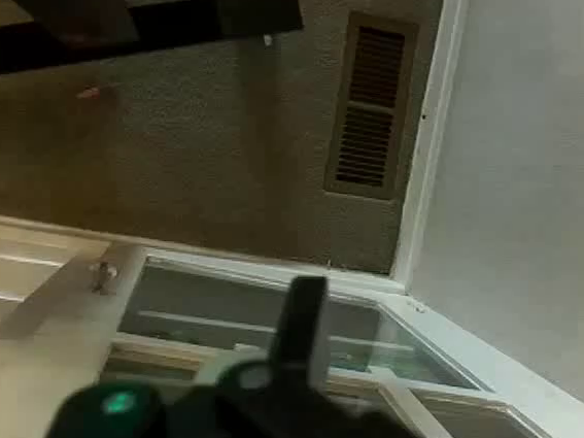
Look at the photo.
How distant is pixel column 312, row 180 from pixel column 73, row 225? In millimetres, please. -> 404
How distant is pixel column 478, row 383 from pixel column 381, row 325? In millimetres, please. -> 320
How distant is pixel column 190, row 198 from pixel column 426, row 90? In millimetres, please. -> 461
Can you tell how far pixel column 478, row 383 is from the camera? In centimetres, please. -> 80.6
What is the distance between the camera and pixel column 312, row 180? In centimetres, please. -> 134.7
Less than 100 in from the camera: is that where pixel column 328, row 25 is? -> Yes.
